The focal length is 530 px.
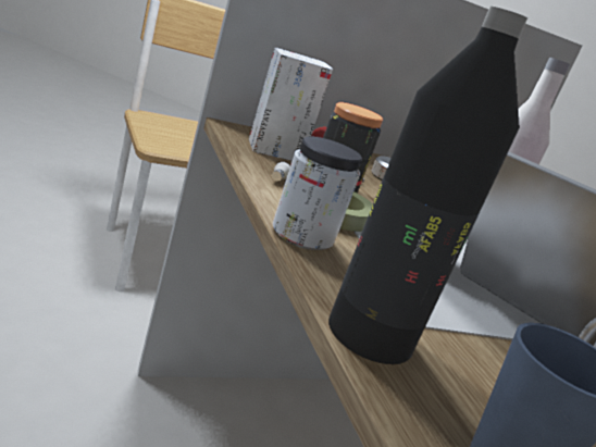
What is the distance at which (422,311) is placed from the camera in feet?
1.54

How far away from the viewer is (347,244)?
27.93 inches

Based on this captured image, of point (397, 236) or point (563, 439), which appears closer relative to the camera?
point (563, 439)

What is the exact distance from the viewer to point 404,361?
0.50 meters

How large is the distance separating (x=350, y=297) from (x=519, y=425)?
17.8 cm

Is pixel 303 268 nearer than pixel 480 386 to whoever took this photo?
No

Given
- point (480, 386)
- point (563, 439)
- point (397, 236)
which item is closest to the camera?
point (563, 439)

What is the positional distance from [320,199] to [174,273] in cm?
69.7

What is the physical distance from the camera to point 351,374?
45.8 cm

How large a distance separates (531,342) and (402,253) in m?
0.12

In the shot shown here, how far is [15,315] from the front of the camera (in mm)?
1395

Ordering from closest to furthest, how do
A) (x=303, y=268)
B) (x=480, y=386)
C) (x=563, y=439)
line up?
1. (x=563, y=439)
2. (x=480, y=386)
3. (x=303, y=268)

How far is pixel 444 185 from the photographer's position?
1.374 feet

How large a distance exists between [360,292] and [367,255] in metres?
0.03

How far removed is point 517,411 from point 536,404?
16 mm

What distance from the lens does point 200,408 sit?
4.282 ft

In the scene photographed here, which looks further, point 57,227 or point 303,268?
point 57,227

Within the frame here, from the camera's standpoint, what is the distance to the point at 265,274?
51.65 inches

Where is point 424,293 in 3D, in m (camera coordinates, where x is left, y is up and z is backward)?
(-0.109, -0.060, -0.460)

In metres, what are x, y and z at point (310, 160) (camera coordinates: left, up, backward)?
(-0.015, 0.074, -0.619)

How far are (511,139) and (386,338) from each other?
0.20 metres

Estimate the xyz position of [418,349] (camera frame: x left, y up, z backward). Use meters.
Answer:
(-0.119, -0.124, -0.526)

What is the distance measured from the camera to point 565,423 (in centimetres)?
33.1
